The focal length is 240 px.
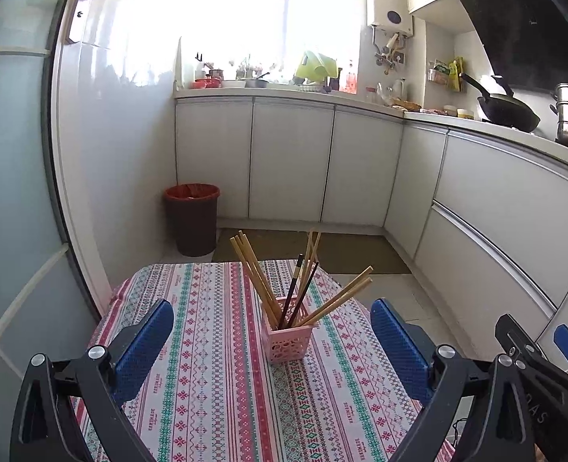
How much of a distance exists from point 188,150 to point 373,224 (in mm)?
1129

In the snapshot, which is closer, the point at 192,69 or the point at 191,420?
the point at 191,420

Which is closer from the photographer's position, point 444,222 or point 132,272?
point 132,272

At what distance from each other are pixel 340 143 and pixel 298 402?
3.756ft

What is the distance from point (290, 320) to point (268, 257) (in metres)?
0.790

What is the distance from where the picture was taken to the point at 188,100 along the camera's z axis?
3.341ft

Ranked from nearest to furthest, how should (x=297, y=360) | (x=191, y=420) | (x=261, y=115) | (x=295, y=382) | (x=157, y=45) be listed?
(x=191, y=420) < (x=295, y=382) < (x=297, y=360) < (x=157, y=45) < (x=261, y=115)

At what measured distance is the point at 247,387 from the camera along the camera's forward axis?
1.112 feet

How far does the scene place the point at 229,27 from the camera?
1284mm

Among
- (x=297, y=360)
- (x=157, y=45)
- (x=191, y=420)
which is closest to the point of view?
(x=191, y=420)

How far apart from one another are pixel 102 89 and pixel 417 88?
5.820ft

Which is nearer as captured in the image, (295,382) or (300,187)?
(295,382)

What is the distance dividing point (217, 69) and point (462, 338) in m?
2.044

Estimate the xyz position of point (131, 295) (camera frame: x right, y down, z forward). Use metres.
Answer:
(-0.358, 0.151, 0.479)

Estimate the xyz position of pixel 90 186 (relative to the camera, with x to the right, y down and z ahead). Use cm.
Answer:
(-51.9, -12.4, 49.6)

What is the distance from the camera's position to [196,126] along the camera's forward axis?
108.3 centimetres

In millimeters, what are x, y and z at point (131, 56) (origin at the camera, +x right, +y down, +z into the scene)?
(-498, -588, 534)

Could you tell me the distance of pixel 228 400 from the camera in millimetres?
310

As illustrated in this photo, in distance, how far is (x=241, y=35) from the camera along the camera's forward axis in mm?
1330

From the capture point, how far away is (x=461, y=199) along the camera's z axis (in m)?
0.738

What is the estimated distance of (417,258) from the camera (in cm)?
103.8

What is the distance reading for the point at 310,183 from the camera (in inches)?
49.75

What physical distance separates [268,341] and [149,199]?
82.0 centimetres
